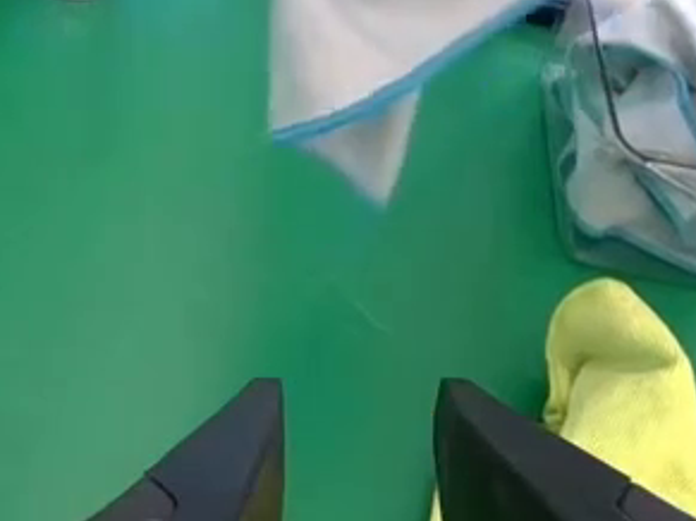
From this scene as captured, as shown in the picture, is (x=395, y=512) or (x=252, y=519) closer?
(x=252, y=519)

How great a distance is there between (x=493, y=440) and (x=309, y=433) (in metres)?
0.319

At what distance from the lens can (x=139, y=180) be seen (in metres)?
0.474

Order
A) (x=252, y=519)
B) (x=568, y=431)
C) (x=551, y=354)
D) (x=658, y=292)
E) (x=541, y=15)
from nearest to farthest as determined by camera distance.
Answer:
(x=252, y=519), (x=568, y=431), (x=551, y=354), (x=658, y=292), (x=541, y=15)

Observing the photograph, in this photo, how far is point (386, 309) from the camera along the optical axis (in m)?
0.451

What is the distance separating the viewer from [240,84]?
549mm

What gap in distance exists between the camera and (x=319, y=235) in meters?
0.476

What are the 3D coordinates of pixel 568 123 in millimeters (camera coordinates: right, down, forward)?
(144, -91, 535)

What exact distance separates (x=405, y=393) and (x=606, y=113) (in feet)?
0.676

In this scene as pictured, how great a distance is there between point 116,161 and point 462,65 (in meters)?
0.281

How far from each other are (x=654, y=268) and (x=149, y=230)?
0.314 meters

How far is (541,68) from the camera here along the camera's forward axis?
0.625m

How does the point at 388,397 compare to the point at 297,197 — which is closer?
the point at 388,397

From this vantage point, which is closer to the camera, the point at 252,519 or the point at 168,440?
the point at 252,519

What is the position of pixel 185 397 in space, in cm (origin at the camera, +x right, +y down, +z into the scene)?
(-8.4, 7.1, 39.0)

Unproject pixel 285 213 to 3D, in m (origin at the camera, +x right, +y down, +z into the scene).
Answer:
(-0.040, -0.029, 0.481)

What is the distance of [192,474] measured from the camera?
73 mm

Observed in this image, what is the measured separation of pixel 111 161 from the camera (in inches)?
18.87

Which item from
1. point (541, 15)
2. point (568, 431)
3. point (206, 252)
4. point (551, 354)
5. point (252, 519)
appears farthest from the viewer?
point (541, 15)

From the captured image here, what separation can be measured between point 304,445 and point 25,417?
0.139 meters

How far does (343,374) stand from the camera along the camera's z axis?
1.373 ft

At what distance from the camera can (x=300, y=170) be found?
0.507m

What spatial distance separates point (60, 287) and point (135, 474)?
0.118 metres
